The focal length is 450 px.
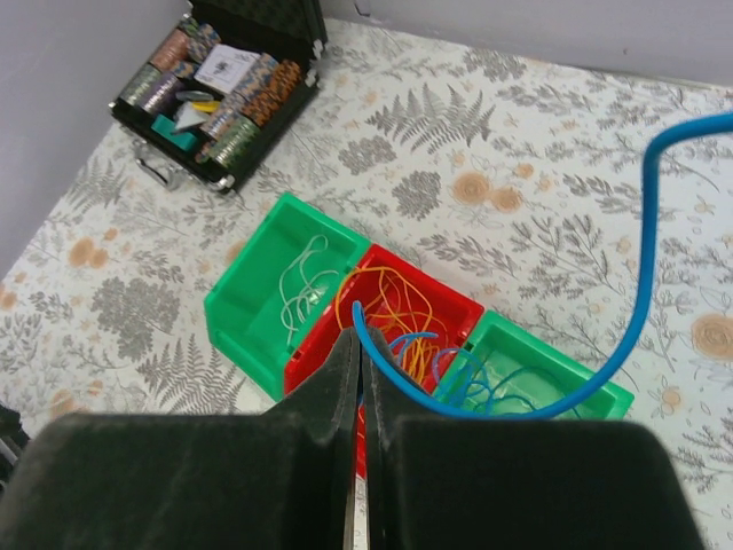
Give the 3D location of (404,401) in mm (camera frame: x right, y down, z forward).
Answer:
(7, 23, 86)

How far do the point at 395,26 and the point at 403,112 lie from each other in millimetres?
149

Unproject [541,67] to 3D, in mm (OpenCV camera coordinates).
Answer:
(202, -247, 517)

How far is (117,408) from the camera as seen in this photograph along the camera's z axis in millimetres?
544

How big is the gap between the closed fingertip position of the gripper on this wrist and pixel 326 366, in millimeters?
43

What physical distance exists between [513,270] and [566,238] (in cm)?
6.0

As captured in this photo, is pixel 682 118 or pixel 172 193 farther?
pixel 172 193

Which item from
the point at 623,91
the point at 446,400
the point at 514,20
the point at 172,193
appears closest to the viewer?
the point at 446,400

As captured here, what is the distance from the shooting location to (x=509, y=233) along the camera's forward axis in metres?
0.463

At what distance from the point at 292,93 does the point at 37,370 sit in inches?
20.02

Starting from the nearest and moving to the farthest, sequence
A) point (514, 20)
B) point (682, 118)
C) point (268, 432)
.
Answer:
point (268, 432) < point (682, 118) < point (514, 20)

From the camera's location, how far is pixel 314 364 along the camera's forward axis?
423 millimetres

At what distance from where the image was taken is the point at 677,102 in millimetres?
453

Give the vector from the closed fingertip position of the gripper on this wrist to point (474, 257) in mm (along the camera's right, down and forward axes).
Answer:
(113, -43, 316)

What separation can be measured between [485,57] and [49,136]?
676mm

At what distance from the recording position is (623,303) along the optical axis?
407mm

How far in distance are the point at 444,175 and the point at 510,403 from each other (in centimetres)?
25.5

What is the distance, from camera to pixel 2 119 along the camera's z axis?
65.6 centimetres

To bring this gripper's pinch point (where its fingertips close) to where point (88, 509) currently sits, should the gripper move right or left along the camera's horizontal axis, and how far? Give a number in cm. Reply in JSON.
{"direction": "left", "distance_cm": 1.7}

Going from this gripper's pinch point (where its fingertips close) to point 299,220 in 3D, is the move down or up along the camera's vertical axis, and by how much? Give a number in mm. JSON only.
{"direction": "up", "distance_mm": 84}

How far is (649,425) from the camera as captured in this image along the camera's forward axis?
1.210ft

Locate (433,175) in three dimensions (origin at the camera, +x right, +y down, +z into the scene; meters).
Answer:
(0.076, -0.119, 0.513)

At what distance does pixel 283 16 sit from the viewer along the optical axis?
57.8 cm

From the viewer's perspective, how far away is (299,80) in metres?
0.581

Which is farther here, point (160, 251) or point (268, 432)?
point (160, 251)

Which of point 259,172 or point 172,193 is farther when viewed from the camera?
point 172,193

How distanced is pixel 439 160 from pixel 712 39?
0.912ft
